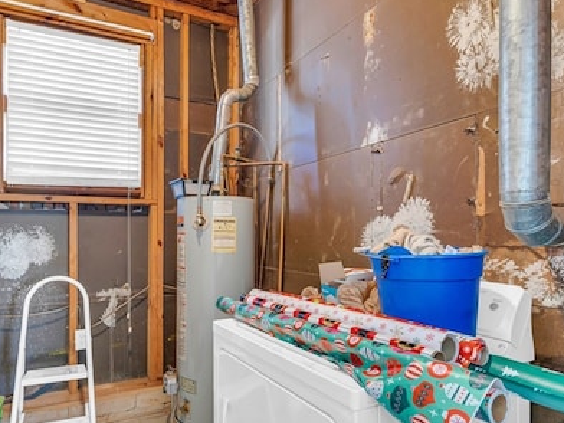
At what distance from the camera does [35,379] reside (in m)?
1.64

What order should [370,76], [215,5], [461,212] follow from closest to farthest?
[461,212] < [370,76] < [215,5]

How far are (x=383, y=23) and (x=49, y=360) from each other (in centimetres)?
240

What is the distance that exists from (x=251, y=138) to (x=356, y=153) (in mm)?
1015

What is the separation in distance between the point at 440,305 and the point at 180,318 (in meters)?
1.44

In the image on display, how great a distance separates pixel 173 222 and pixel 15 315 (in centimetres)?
106

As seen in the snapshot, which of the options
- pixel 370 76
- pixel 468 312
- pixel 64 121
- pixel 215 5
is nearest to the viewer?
pixel 468 312

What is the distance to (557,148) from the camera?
44.3 inches

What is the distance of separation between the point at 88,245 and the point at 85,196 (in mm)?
298

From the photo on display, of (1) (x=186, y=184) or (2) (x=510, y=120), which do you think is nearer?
(2) (x=510, y=120)

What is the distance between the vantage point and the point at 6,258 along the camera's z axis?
2035 millimetres

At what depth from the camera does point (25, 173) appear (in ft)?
6.74

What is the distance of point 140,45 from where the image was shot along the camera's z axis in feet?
8.03

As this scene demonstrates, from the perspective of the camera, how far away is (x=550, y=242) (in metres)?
1.04

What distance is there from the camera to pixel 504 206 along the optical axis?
1.02 metres

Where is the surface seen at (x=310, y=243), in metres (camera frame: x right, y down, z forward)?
(0.13, 0.17, 2.06)

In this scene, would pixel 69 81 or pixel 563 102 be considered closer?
pixel 563 102

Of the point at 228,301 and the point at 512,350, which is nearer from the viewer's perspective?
the point at 512,350

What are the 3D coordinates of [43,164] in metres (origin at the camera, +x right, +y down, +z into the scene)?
(-1.34, -0.26, 2.10)

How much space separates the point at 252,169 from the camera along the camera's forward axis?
262cm

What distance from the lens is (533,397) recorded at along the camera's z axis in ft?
2.50

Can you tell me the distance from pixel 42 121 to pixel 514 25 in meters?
2.18

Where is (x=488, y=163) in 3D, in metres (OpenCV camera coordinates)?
(0.58, -0.13, 1.26)
